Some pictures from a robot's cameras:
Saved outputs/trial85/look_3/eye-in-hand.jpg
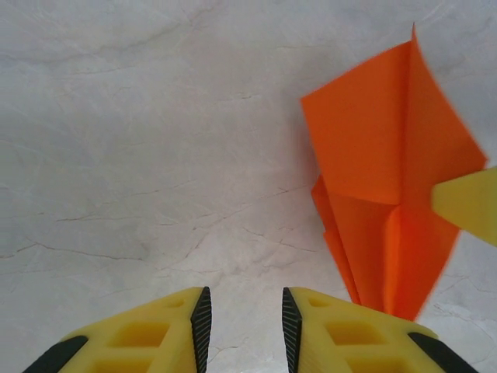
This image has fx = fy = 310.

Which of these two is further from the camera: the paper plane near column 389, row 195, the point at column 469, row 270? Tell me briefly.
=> The point at column 469, row 270, I'd say.
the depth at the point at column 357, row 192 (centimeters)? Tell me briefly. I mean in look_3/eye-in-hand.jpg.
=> Depth: 19.4 centimetres.
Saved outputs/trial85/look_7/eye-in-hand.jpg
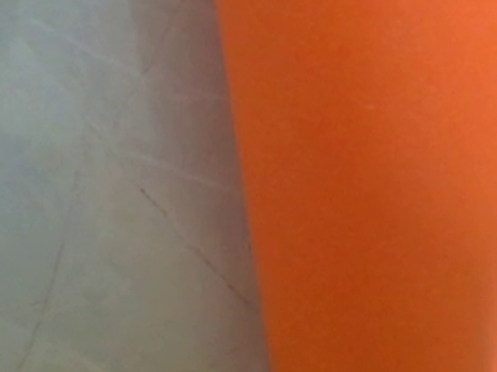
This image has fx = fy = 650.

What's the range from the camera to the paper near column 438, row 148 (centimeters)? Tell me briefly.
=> Looks like 8.0 centimetres.
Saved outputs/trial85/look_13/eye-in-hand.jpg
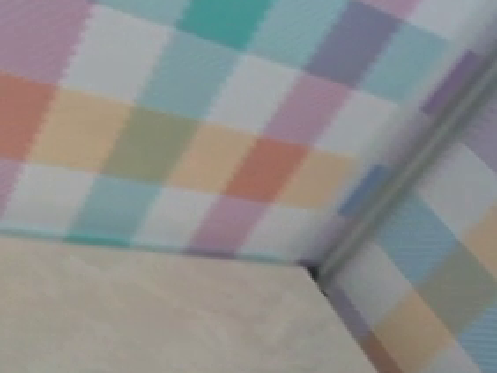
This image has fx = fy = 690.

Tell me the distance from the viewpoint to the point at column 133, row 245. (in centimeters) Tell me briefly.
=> It's about 84.2 centimetres away.
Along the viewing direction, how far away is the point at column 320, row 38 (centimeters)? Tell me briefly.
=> It's about 77.9 centimetres away.
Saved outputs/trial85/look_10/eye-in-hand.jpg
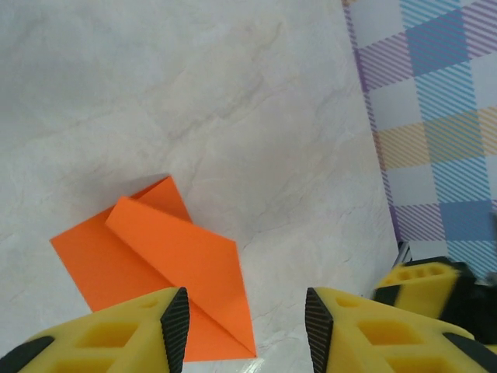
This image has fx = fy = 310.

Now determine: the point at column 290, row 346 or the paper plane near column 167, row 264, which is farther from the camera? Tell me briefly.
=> The point at column 290, row 346 is farther.
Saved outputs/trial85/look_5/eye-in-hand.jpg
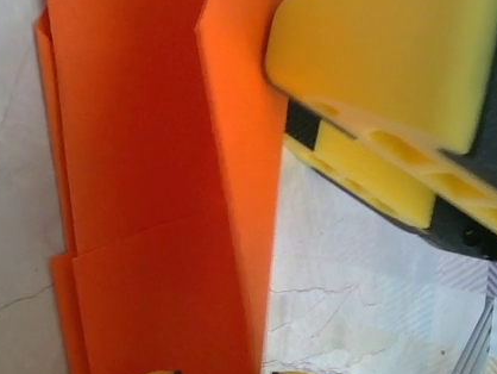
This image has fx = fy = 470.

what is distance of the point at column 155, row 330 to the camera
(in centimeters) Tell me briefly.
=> Depth: 9.3 centimetres.
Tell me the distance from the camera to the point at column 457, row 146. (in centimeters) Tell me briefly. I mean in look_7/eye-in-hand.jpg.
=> Maybe 8.2 centimetres.
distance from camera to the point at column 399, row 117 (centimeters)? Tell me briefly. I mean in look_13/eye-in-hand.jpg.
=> Estimated at 93.3 centimetres.
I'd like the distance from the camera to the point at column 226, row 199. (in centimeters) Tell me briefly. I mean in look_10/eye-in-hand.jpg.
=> 28.2 centimetres, roughly.
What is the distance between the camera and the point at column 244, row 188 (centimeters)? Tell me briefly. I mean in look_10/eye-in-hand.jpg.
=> 30.2 centimetres, roughly.
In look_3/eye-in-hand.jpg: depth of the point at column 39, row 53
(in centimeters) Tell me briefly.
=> 19.8 centimetres or so.
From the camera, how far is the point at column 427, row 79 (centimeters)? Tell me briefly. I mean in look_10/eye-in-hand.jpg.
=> I'd estimate 57.3 centimetres.
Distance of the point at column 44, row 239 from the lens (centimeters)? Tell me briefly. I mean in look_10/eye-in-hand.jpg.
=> 17.2 centimetres, roughly.
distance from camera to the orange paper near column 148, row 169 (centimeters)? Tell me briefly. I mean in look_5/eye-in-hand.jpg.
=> I'd say 9.2 centimetres.
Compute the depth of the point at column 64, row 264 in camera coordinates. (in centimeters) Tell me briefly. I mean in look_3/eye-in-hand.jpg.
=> I'd estimate 17.7 centimetres.
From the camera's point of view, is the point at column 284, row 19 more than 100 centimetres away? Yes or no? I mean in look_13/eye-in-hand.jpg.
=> no
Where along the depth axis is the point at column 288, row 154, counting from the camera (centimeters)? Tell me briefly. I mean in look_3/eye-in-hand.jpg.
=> It's roughly 24.3 centimetres from the lens.
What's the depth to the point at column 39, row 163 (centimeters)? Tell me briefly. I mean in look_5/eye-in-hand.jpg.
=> It's roughly 7.6 centimetres from the lens.
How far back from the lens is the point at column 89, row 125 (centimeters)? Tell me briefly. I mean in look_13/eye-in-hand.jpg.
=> Maybe 69.8 centimetres.
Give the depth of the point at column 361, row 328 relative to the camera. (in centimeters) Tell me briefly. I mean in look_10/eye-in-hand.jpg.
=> Approximately 6.9 centimetres.
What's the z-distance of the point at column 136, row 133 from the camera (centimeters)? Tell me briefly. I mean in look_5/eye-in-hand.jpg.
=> The depth is 8.9 centimetres.
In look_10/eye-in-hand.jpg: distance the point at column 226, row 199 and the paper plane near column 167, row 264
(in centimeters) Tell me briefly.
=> Close to 9.2 centimetres.
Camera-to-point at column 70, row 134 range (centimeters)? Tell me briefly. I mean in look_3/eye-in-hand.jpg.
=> Close to 19.3 centimetres.
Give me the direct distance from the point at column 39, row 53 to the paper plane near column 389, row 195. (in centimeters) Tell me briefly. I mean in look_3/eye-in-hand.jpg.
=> Best guess: 24.2 centimetres.
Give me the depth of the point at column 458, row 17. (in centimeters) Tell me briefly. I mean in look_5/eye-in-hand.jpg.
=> 6.6 centimetres.
